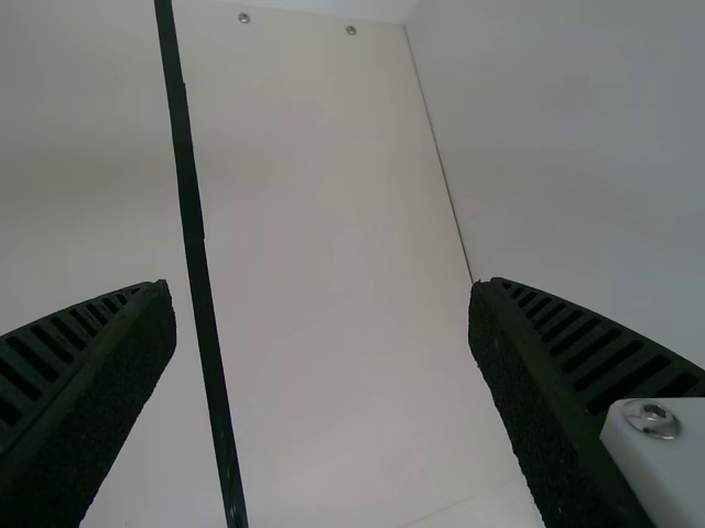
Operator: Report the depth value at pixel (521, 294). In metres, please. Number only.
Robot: 0.102
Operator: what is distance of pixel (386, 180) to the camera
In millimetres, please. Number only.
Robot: 524
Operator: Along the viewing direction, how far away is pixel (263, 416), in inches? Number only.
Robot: 15.7
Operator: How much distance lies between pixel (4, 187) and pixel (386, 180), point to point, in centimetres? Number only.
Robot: 37.7
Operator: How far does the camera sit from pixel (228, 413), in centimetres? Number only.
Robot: 39.0
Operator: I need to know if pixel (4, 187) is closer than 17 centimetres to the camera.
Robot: no
